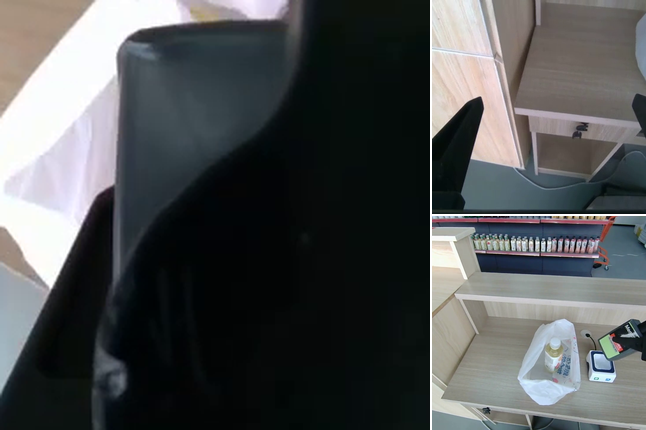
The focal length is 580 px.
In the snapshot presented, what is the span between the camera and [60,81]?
359mm

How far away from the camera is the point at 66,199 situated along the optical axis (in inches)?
16.22

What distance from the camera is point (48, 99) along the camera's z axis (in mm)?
361

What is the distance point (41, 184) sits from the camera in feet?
1.287

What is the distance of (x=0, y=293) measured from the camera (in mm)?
1401

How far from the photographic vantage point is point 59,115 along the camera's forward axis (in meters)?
0.367

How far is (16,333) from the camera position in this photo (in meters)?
1.353
